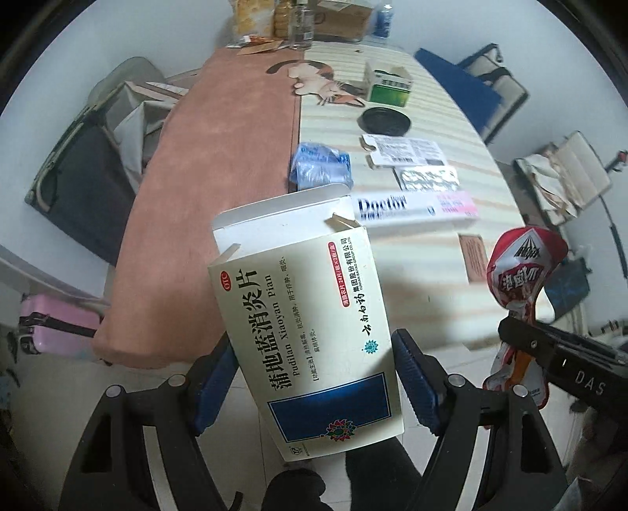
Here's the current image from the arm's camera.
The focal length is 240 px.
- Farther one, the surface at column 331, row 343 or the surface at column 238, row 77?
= surface at column 238, row 77
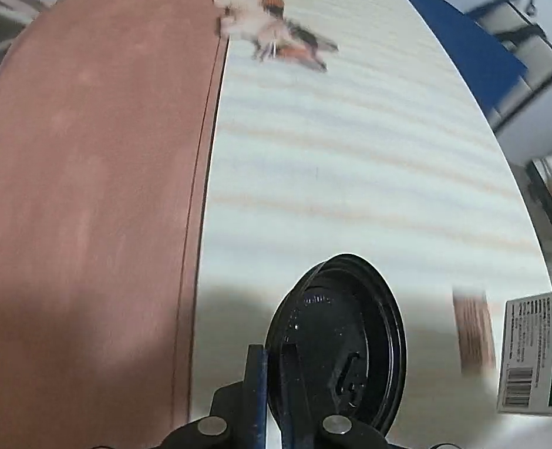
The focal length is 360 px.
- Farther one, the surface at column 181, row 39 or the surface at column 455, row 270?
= surface at column 181, row 39
